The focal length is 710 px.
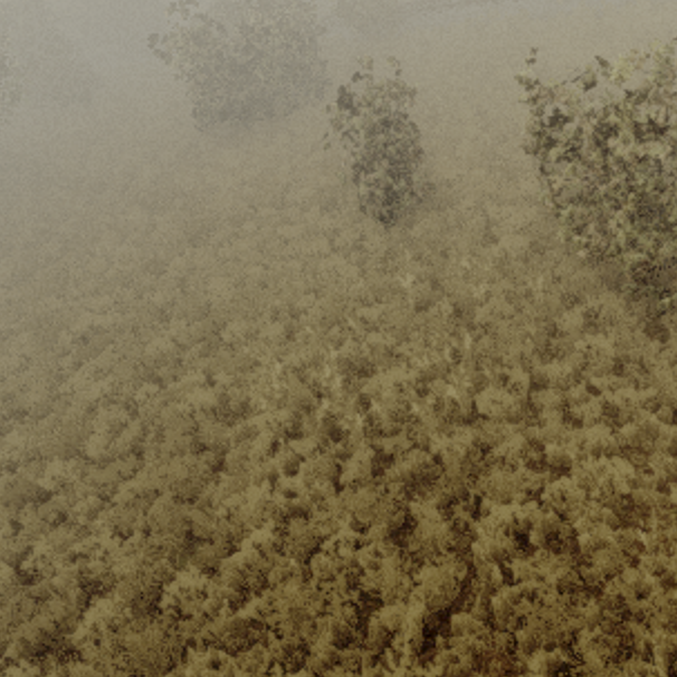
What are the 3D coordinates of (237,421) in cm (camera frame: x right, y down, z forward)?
(-151, 129, 1187)

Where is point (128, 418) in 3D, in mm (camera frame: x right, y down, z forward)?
(-3592, 1386, 13453)

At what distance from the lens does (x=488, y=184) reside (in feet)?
49.2

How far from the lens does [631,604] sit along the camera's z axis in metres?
6.61

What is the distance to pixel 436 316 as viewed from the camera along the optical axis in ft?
37.4

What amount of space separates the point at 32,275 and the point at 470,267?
1401cm

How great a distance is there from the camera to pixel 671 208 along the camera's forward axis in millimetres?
9549

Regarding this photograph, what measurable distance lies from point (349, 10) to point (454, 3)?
186 inches

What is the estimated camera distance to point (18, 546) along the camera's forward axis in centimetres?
1134

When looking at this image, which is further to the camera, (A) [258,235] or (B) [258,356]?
(A) [258,235]

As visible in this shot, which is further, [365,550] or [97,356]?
[97,356]

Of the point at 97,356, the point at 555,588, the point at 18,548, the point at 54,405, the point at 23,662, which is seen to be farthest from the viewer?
the point at 97,356

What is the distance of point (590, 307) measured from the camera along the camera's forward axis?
1046 centimetres

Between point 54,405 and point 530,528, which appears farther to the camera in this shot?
point 54,405

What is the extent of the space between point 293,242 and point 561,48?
12.6m

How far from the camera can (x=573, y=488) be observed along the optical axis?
26.2 feet

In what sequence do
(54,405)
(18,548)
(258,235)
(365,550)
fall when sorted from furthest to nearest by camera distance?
(258,235)
(54,405)
(18,548)
(365,550)

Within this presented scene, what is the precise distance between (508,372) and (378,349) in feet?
7.61

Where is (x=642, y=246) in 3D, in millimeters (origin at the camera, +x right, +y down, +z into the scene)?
(4551, -1380, 10059)

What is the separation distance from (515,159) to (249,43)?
13.1 meters

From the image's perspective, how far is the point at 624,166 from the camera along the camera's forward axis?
9.19 meters

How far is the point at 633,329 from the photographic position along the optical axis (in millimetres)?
10071

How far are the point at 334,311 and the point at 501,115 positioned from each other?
9460 mm
